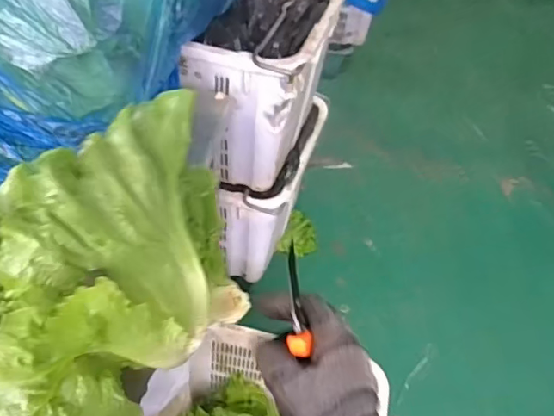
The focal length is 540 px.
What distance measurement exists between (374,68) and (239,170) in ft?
5.593

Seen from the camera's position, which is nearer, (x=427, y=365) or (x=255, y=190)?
(x=255, y=190)

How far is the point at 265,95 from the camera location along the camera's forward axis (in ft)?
3.546

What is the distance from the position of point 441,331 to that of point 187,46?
1.140 m

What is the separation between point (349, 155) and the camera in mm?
2118

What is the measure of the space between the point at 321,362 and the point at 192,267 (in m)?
0.111

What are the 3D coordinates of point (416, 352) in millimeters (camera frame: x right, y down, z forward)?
(418, 443, 1638)

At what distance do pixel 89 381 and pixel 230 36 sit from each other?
2.948 ft

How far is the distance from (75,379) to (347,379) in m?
0.176

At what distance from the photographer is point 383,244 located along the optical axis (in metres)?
1.930

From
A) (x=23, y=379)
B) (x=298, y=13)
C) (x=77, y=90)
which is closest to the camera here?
(x=23, y=379)

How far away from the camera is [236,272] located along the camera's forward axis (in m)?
1.477

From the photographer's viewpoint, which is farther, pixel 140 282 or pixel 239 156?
pixel 239 156

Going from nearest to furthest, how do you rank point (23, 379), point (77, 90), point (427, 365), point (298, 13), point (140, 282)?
point (23, 379), point (140, 282), point (77, 90), point (298, 13), point (427, 365)

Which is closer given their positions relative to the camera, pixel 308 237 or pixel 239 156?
pixel 239 156

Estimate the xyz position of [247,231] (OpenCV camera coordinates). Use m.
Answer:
(-0.078, 0.063, 1.353)

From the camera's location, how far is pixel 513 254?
1.903 m

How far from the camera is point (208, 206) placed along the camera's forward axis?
1.482 ft

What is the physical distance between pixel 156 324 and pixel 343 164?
5.863 ft

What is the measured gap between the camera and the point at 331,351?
0.352m

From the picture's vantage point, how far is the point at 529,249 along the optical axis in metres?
1.921

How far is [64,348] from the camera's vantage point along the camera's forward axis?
0.278 meters

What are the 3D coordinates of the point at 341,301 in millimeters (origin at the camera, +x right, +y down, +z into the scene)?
(207, 313, 1783)
